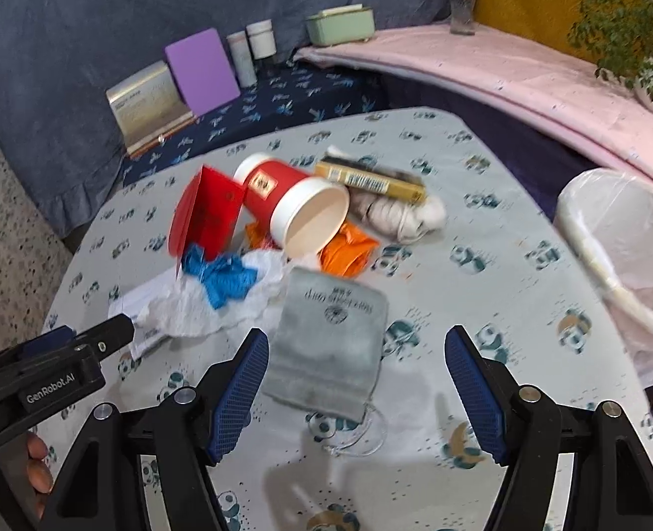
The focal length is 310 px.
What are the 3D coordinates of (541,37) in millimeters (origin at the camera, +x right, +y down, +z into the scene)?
(744, -820, 665)

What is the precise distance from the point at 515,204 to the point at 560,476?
0.257 meters

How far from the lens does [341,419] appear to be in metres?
0.185

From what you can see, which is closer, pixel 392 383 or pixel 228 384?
pixel 228 384

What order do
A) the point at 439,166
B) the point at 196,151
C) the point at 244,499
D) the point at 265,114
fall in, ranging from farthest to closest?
the point at 265,114, the point at 196,151, the point at 439,166, the point at 244,499

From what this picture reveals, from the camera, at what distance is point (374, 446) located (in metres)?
0.169

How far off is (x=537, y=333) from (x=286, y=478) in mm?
202

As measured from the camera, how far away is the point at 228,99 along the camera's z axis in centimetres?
77.7

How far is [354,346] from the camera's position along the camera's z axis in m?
0.199

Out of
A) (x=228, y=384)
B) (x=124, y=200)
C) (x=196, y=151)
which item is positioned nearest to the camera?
(x=228, y=384)

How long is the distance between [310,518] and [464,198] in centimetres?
31.0

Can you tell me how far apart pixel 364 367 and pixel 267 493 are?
0.111 m

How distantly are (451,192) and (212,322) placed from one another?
0.265 m

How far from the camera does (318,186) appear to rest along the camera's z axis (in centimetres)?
22.1

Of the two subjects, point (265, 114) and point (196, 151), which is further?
point (265, 114)

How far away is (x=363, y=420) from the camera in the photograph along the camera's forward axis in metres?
0.181

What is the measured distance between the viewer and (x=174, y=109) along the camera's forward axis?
0.742 meters

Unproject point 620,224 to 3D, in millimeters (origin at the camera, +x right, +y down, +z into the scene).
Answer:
(411, -55, 282)

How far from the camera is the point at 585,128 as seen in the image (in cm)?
28.9

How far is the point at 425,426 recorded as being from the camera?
169 mm

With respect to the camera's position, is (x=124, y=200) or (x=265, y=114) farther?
(x=265, y=114)

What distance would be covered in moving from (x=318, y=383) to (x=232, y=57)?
997 millimetres

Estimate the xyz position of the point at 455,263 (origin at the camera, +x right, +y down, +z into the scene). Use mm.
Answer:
(106, -1, 241)
